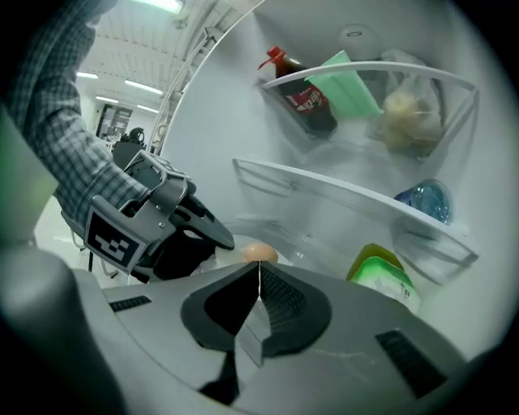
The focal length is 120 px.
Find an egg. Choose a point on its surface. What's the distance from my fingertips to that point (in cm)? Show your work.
Where the fingertips would meet: at (253, 263), depth ≈ 10.7 cm
Egg: at (259, 253), depth ≈ 18.9 cm
Ahead = object depth − fingertip depth = 18.9 − 10.7 = 8.2 cm
Right of the fingertips ≈ 0.5 cm
Down from the fingertips ≈ 2.3 cm
Total distance = √(ahead² + right² + down²) = √(8.2² + 0.5² + 2.3²) = 8.5 cm
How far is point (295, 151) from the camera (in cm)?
40.6
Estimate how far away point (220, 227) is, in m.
0.180
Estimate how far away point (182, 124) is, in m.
0.178
